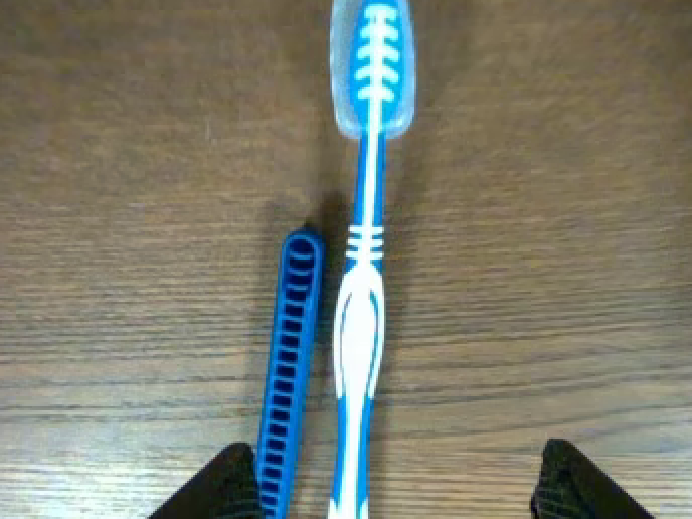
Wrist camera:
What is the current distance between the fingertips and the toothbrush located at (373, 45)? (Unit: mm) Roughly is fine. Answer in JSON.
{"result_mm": 102}

